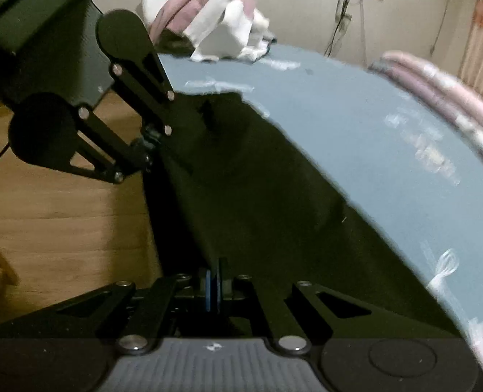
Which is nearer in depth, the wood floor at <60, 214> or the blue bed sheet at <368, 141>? blue bed sheet
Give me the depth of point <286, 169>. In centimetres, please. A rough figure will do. 26
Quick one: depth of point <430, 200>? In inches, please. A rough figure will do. 13
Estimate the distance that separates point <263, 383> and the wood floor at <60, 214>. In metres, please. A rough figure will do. 0.90
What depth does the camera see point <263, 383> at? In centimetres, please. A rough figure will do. 4
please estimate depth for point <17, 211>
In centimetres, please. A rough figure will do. 68
